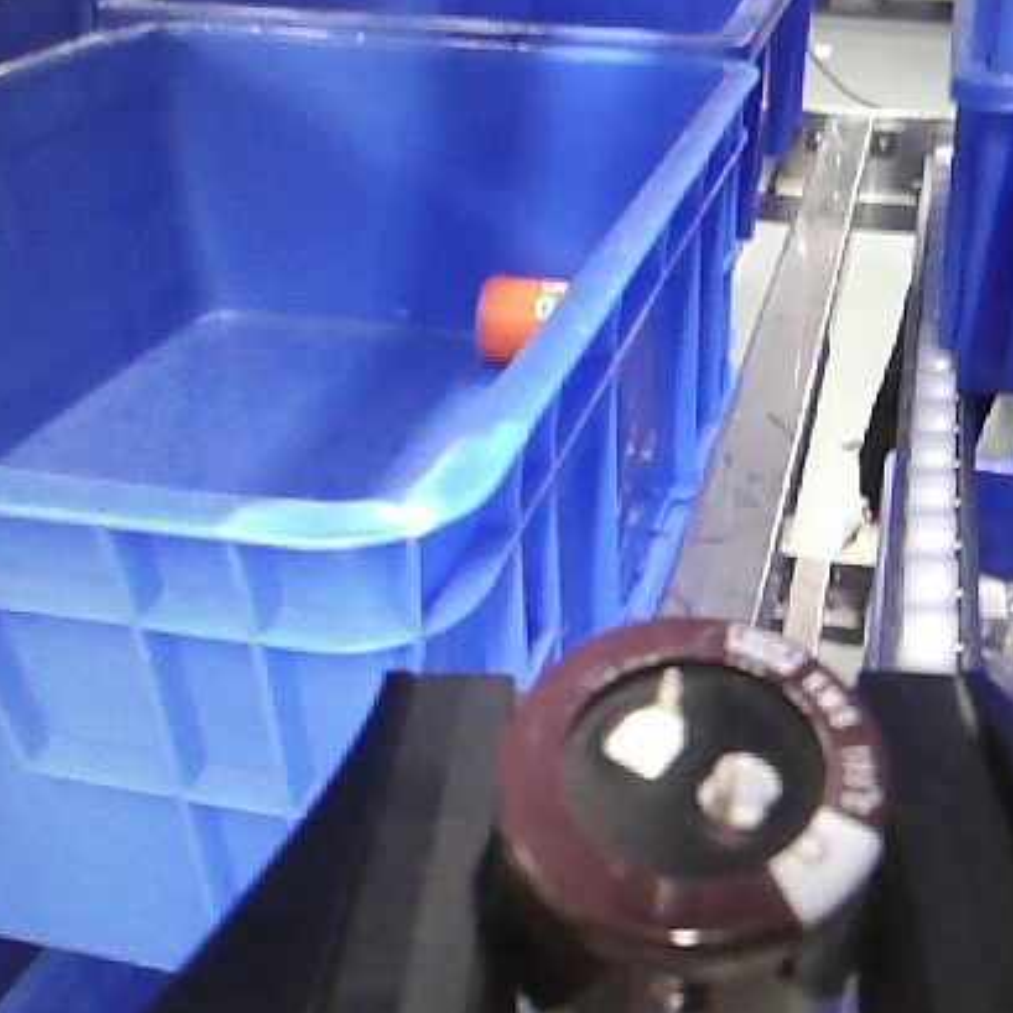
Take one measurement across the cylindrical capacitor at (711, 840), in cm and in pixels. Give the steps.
Actual span ≈ 2.5 cm
Edges: (504, 840), (880, 840)
Span in the image = 880 - 504 = 376 px
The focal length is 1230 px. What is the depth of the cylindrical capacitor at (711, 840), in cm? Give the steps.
Depth = focal length * actual span / span in the image = 1230 * 2.5 / 376 = 8.2 cm
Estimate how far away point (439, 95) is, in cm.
60.3
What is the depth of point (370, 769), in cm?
9.4
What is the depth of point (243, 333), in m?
0.66
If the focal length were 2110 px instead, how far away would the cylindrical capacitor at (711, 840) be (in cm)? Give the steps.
Depth = focal length * actual span / span in the image = 2110 * 2.5 / 376 = 14.0 cm
